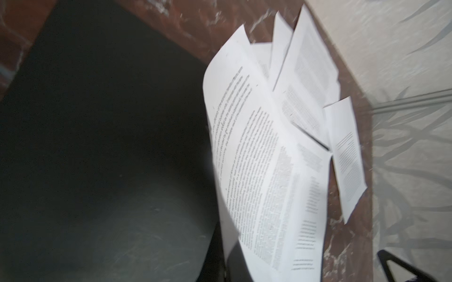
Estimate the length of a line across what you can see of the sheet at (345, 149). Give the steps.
Physical size ≈ 29.6 cm
Opposite edges: (337, 101), (355, 205)
Size in the image = √((355 - 337)² + (205 - 101)²) = 106 px
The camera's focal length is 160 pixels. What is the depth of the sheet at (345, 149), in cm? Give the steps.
Depth = focal length · physical size / size in the image = 160 · 29.6 / 106 = 44.7 cm
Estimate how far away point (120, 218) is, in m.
0.140
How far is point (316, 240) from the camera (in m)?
0.328
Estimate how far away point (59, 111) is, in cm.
12.3
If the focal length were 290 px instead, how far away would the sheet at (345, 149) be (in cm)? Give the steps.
Depth = focal length · physical size / size in the image = 290 · 29.6 / 106 = 81.0 cm
